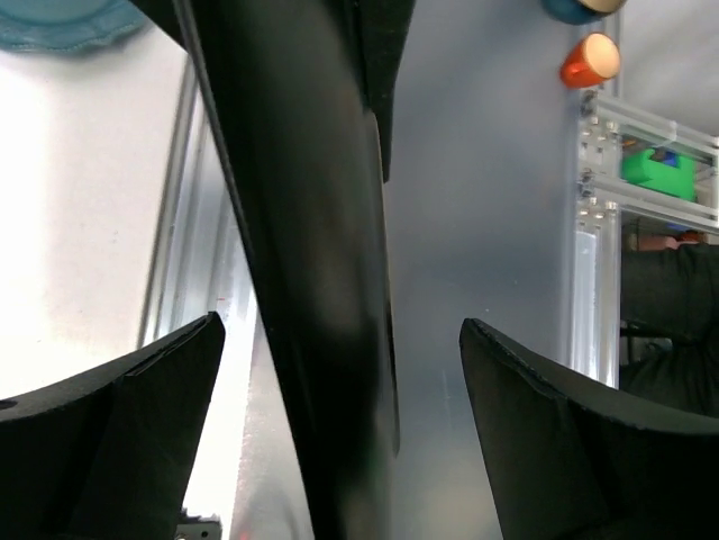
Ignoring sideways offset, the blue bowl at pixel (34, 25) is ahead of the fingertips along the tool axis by 326 mm.
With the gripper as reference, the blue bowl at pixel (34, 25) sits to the left.
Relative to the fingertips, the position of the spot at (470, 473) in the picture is lower.
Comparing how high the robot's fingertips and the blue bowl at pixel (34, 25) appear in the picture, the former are lower.
